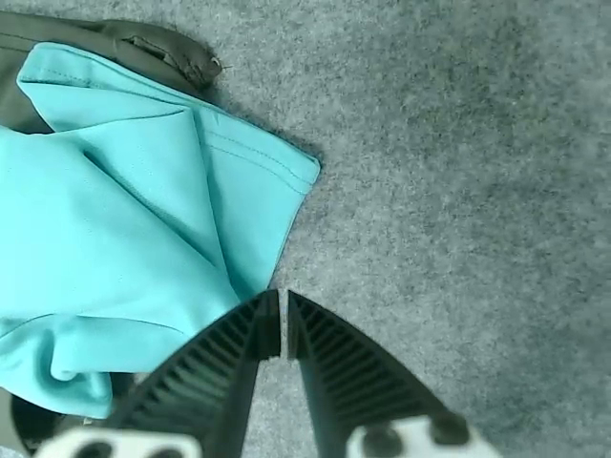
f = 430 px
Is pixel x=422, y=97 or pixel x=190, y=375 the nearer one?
pixel x=190, y=375
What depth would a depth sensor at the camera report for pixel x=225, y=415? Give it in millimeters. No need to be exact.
86
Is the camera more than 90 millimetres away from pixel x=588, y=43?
yes
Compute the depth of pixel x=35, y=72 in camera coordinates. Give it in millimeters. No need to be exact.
175
